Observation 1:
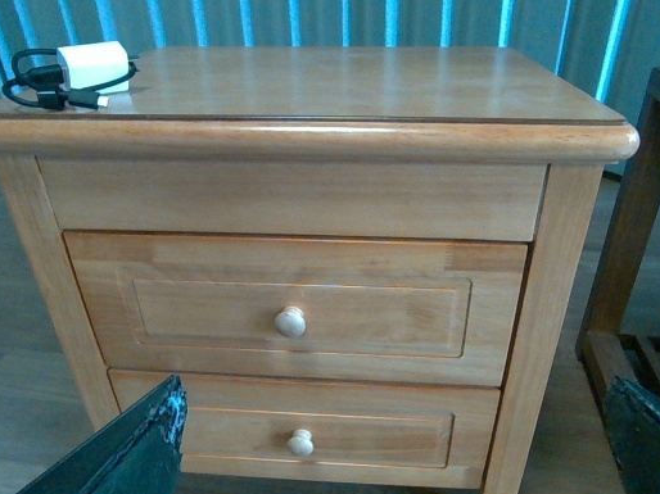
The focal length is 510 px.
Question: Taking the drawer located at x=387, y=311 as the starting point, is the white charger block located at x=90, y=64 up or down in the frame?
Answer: up

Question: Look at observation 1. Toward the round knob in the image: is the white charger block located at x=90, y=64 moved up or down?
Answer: down

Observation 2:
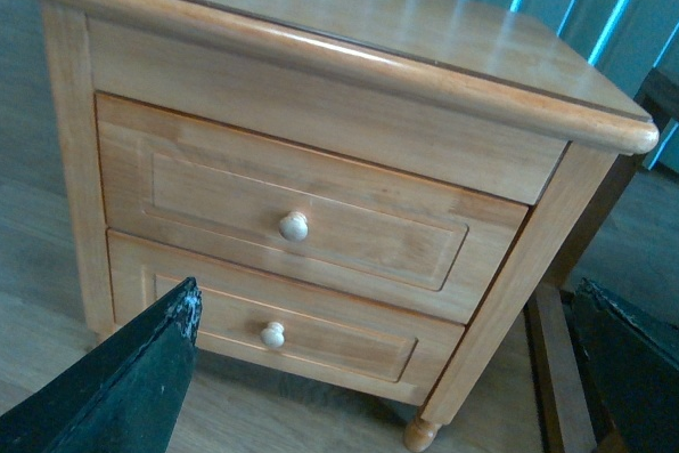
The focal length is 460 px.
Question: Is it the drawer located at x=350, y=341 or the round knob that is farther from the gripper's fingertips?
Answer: the drawer

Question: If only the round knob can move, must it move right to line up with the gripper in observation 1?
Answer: yes

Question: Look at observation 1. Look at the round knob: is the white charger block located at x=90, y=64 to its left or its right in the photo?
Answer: left

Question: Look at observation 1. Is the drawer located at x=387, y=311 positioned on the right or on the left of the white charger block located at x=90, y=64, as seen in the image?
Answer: right

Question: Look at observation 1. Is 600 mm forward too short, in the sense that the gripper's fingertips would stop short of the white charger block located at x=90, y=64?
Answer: no

